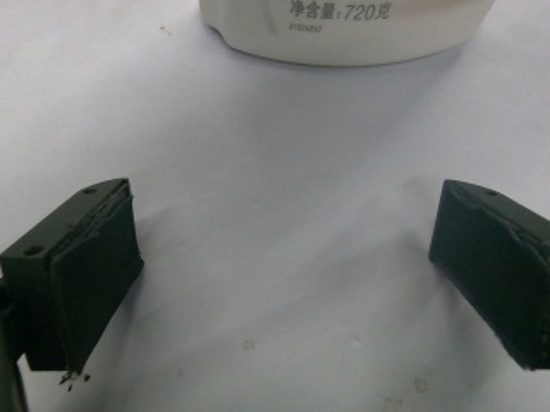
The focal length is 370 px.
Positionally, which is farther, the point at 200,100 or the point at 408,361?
the point at 200,100

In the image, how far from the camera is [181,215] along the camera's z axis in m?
0.11

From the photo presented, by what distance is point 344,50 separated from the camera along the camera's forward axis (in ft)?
0.40

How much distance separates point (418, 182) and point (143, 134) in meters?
0.09

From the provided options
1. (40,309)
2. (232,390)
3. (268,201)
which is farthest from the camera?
(268,201)

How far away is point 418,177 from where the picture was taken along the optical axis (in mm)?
116

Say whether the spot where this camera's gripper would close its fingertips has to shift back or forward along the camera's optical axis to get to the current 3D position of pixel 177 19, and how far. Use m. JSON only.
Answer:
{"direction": "forward", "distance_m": 0.026}

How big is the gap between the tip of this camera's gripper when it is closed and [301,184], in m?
0.009

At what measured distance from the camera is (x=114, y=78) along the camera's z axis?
0.410ft

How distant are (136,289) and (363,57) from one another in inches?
3.99

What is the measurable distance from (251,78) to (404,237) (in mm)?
73

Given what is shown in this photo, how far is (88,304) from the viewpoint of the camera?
0.07 metres

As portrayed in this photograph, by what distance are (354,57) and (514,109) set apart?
58mm

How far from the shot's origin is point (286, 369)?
9.2cm

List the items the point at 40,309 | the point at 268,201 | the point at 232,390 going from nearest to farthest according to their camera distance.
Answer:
the point at 40,309 → the point at 232,390 → the point at 268,201

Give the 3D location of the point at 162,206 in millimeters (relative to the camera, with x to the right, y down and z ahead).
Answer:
(-33, 0, 107)

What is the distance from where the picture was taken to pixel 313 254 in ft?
0.34

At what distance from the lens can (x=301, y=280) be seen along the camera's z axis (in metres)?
0.10

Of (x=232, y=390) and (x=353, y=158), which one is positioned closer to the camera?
(x=232, y=390)

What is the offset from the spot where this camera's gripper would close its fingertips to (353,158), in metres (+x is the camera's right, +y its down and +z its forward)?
(0.019, -0.017, 0.006)

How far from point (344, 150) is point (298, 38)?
0.04 meters

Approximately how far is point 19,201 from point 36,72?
0.05 meters

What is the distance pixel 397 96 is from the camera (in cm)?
12.9

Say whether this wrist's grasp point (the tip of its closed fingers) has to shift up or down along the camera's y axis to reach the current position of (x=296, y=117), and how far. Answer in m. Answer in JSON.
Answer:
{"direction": "up", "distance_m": 0.031}

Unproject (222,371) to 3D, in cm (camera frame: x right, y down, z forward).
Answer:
(-1.3, 4.1, 9.1)

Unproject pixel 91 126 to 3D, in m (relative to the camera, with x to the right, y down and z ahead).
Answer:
(-0.059, -0.026, 0.117)

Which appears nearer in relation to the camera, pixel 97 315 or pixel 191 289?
pixel 97 315
